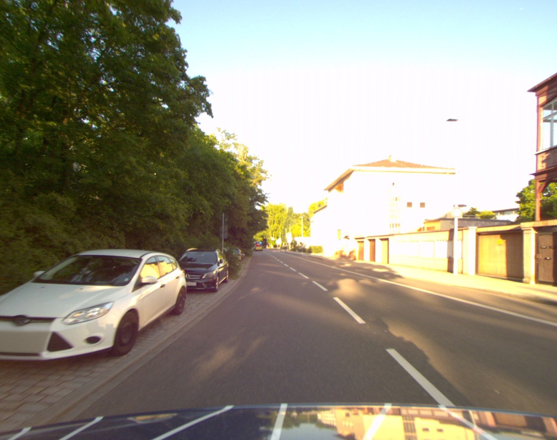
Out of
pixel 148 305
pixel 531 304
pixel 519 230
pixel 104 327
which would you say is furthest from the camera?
pixel 519 230

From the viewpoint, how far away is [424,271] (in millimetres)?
19591

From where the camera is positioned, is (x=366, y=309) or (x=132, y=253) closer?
(x=366, y=309)

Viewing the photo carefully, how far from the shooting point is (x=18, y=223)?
7.67m

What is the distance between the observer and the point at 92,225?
1137cm

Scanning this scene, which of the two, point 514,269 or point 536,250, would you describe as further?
point 514,269

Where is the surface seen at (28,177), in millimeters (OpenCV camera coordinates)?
(-6866, -1115, 8740)

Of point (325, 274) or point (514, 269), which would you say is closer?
point (514, 269)

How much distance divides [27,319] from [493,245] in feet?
58.3

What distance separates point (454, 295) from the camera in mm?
10236

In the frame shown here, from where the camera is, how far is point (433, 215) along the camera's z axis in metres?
36.0

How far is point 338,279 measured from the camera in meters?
15.1

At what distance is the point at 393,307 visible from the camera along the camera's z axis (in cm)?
782

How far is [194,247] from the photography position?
1370 centimetres

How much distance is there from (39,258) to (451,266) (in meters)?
18.7

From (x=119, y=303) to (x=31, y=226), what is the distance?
14.7 feet

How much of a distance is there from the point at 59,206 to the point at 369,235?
105 feet

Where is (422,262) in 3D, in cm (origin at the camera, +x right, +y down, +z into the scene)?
(980, 291, 2054)

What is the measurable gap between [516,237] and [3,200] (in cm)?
1840

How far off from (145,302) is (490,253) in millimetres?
16291

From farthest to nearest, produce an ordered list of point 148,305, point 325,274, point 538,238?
point 325,274 > point 538,238 > point 148,305

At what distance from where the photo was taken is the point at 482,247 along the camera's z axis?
1569 centimetres

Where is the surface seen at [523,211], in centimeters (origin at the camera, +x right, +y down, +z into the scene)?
(4352, -130, 5408)
